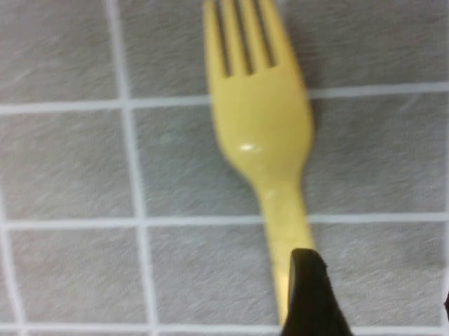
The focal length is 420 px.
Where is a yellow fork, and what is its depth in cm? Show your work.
Position in the image: (262, 115)
Edges: (234, 164), (310, 145)
Size in pixels = sqrt((310 - 234)^2 + (164 - 145)^2) = 78 px
Physical size: about 2.5 cm
Distance from the camera = focal length * physical size / size in pixels = 420 * 2.5 / 78 = 13.5 cm
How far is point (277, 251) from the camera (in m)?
0.146
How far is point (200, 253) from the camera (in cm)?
15.8
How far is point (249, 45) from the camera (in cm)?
13.5
